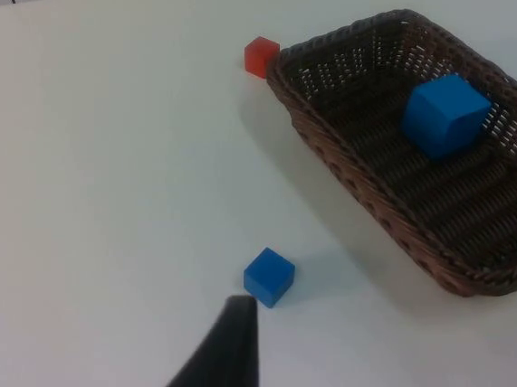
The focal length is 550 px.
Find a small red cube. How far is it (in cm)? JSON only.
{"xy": [261, 54], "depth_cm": 58.3}
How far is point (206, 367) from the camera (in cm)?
8.4
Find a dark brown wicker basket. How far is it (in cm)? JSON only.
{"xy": [340, 169], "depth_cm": 46.1}
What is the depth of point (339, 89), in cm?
56.4
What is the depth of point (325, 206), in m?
0.492
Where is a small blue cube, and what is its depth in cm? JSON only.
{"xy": [268, 275], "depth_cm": 42.0}
